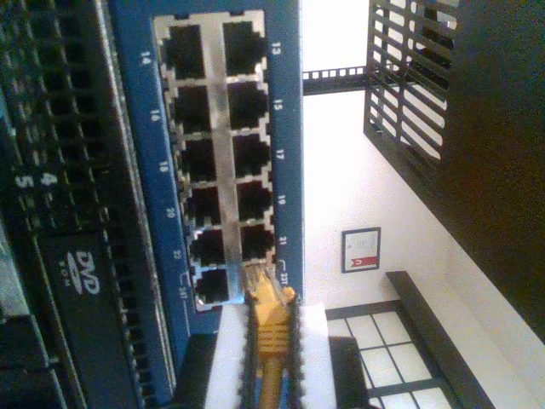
Q1. Which one's further back, pixel (396, 212) or the blue switch near (289, 128)?
A1. pixel (396, 212)

Q2. I'm checking: pixel (487, 316) further than 300 centimetres from the camera? (yes/no)
A2. yes

Q3. Depth estimate for pixel (215, 229), please. Use cm.
A3. 15

Q4. For this image, determine the depth of pixel (331, 262). Use cm.
A4. 450

Q5. Find which of pixel (258, 216) and pixel (38, 94) lies farther from the camera.
A5. pixel (258, 216)

Q6. Tell me how far into the scene pixel (371, 324) sits, measured from the camera. Use cm.
A6. 433

